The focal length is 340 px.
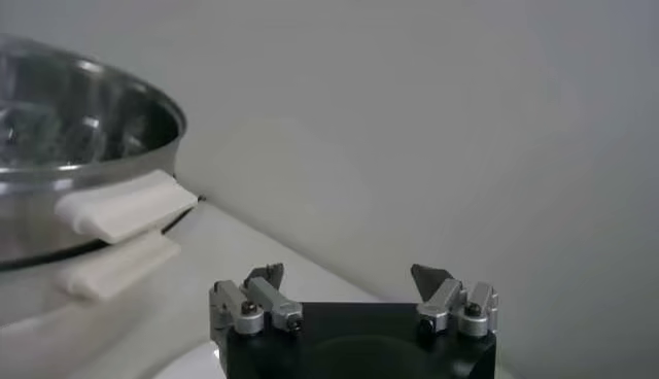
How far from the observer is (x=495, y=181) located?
0.488 metres

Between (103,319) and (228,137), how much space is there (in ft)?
1.167

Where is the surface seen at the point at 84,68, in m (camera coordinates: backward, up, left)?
(-0.369, 0.136, 0.271)

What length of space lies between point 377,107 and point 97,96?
35.3 centimetres

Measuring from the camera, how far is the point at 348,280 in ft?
1.849

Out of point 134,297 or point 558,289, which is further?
point 558,289

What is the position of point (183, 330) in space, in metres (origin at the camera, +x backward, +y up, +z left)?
(-0.372, -0.149, 0.164)

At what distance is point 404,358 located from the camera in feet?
0.426

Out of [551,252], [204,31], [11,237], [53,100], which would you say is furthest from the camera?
[204,31]

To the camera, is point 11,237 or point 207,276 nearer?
point 11,237

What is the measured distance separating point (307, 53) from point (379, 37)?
0.112 metres

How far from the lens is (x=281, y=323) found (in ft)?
0.476

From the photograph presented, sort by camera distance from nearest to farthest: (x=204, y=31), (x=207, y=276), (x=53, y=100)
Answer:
(x=53, y=100), (x=207, y=276), (x=204, y=31)

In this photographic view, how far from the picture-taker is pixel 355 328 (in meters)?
0.149

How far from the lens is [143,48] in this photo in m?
0.634

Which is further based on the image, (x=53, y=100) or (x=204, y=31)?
(x=204, y=31)

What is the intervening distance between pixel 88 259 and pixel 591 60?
0.561m

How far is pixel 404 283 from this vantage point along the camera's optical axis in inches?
22.32

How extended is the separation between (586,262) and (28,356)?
0.659 metres

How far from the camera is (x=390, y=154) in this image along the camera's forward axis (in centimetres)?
52.3

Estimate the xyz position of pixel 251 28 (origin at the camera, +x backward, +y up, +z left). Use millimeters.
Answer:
(-540, 262, 130)

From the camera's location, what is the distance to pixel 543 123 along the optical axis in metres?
0.449

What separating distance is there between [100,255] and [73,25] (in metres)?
0.684
